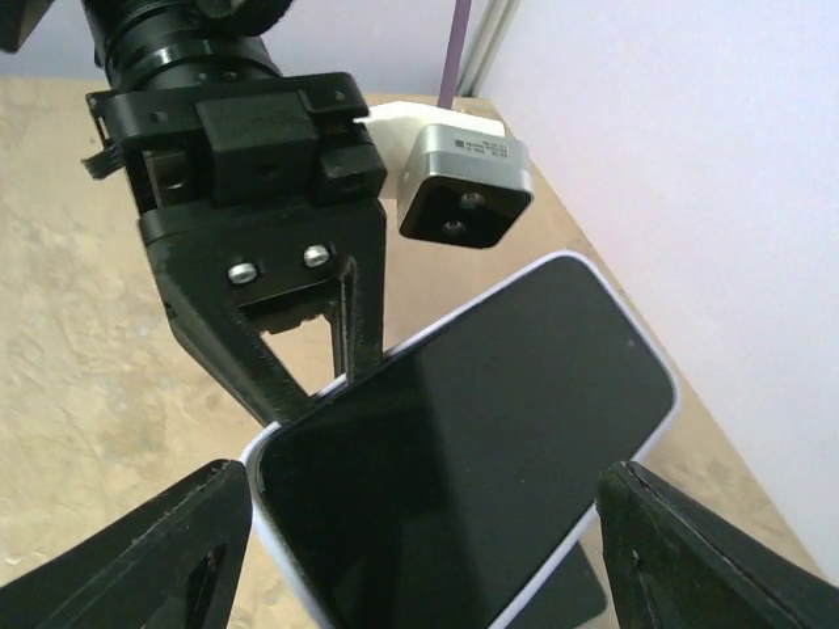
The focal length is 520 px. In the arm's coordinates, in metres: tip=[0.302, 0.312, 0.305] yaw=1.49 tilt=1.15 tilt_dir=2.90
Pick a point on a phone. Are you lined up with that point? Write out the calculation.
Phone: pixel (424, 501)
Going straight down, the gripper lands at: (368, 540)
Gap right in the image: about 0.014 m
Gap up in the image: about 0.011 m
Image right, in the arm's axes = (cos(yaw), sin(yaw)) = (cos(1.49), sin(1.49)) = (0.081, 0.997)
Image up, in the arm's axes = (-sin(yaw), cos(yaw)) = (-0.997, 0.081)
Move = gap right * image right + gap up * image up = 0.014 * (0.081, 0.997) + 0.011 * (-0.997, 0.081) = (-0.010, 0.015) m
Target = tip + move = (0.302, 0.312) + (-0.010, 0.015) = (0.292, 0.327) m
Length of the move = sqrt((-0.010)^2 + 0.015^2) = 0.018 m
Lined up (within 0.02 m)? 0.018 < 0.02, so yes
